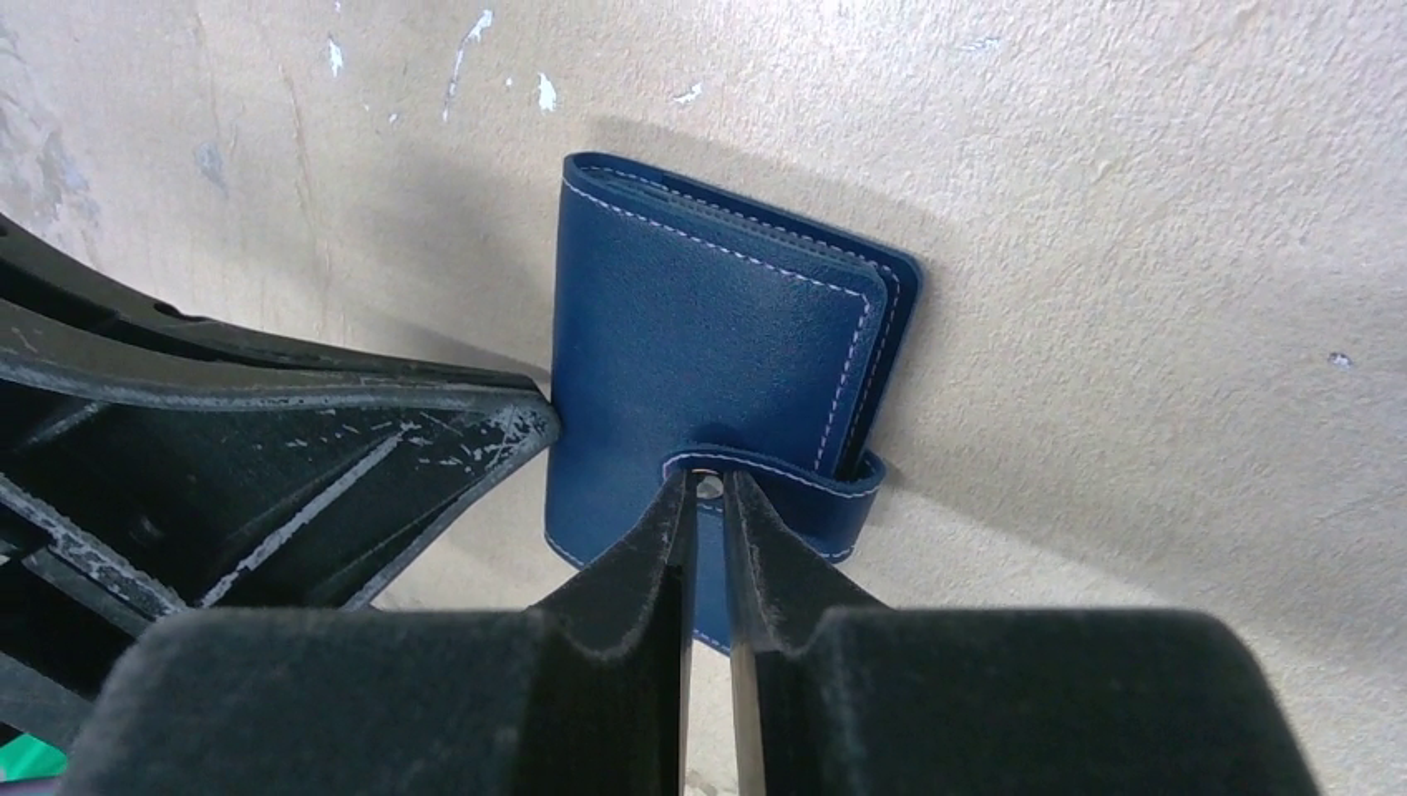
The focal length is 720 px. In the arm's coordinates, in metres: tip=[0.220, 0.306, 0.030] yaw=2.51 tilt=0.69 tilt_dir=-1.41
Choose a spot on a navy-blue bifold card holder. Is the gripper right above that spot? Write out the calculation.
Navy-blue bifold card holder: at (735, 310)
Going straight down, the gripper lands at: (759, 440)
Gap right in the image ≈ 0.002 m
Gap up in the image ≈ 0.036 m
Image right, in the arm's axes = (cos(yaw), sin(yaw)) = (cos(2.51), sin(2.51)) = (-0.807, 0.590)
Image up, in the arm's axes = (-sin(yaw), cos(yaw)) = (-0.590, -0.807)
Move = gap right * image right + gap up * image up = 0.002 * (-0.807, 0.590) + 0.036 * (-0.590, -0.807) = (-0.023, -0.028) m
New position = tip + move = (0.220, 0.306) + (-0.023, -0.028) = (0.197, 0.278) m
Distance to move = sqrt((-0.023)^2 + (-0.028)^2) = 0.036 m
Lined up (within 0.02 m)? 0.036 >= 0.02, so no
